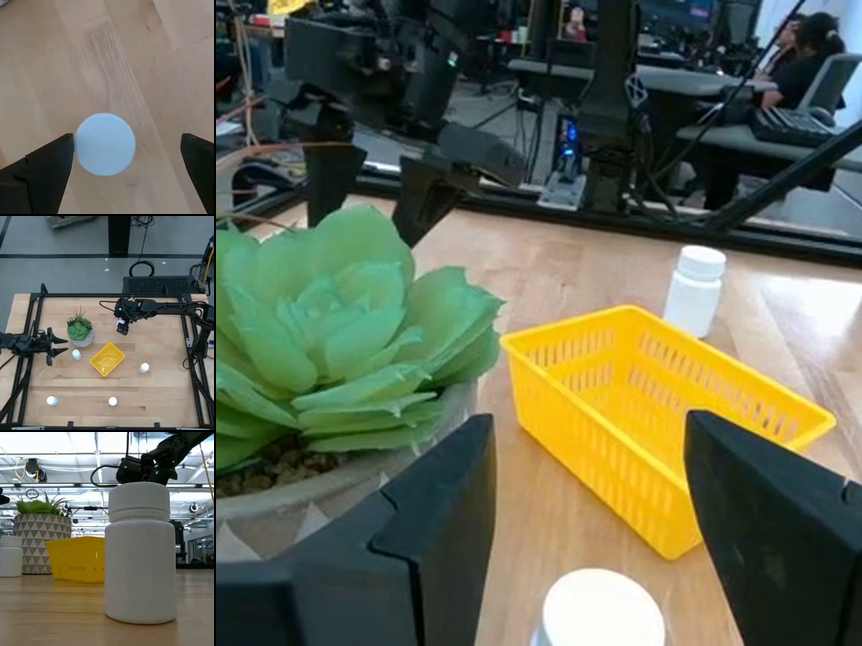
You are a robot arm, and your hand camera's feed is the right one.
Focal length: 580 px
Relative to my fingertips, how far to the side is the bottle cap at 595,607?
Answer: I'd say 0.3 inches to the right.
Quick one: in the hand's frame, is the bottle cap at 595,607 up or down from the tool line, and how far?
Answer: Estimate: 2.7 inches down.
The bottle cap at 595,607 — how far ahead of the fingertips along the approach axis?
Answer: It's 1.0 inches.
